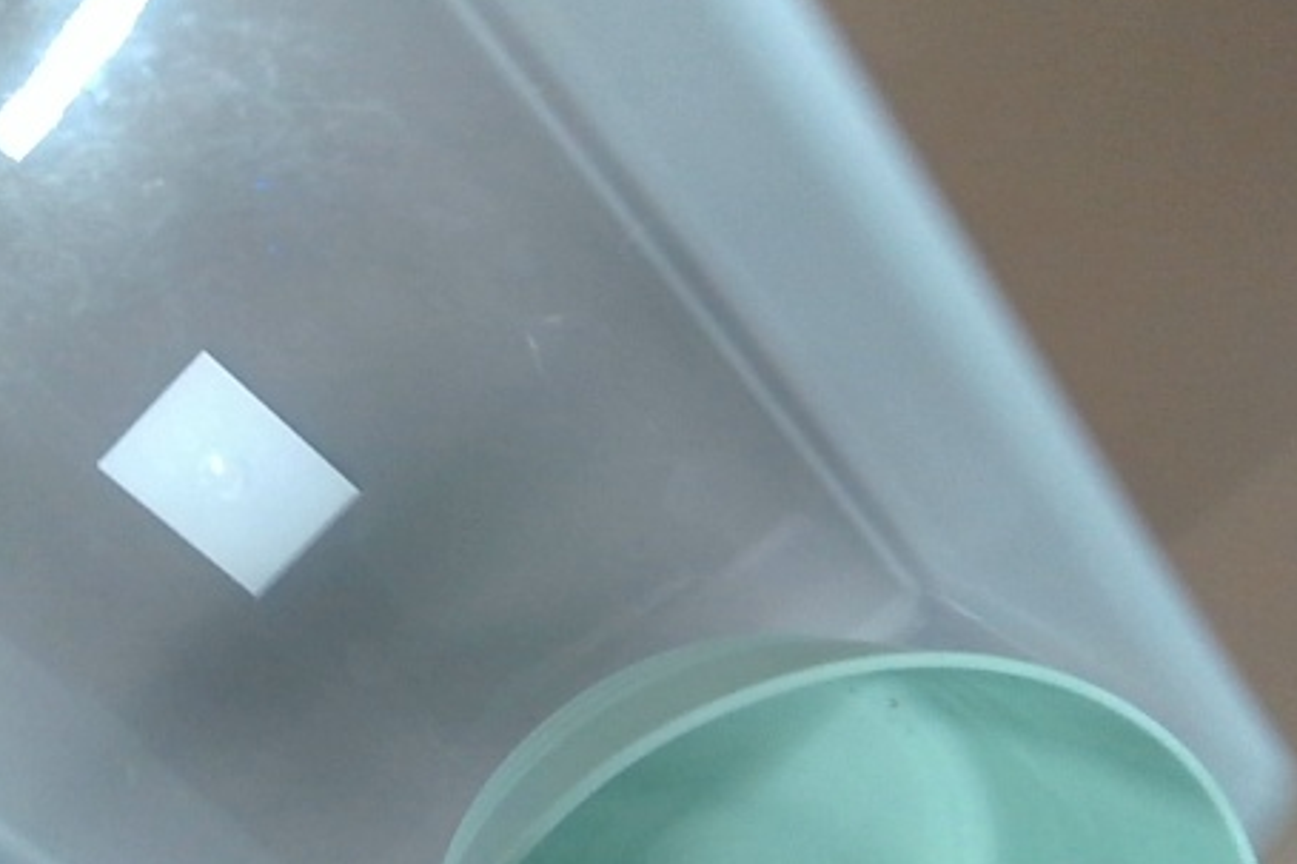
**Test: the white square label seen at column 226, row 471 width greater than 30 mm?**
yes

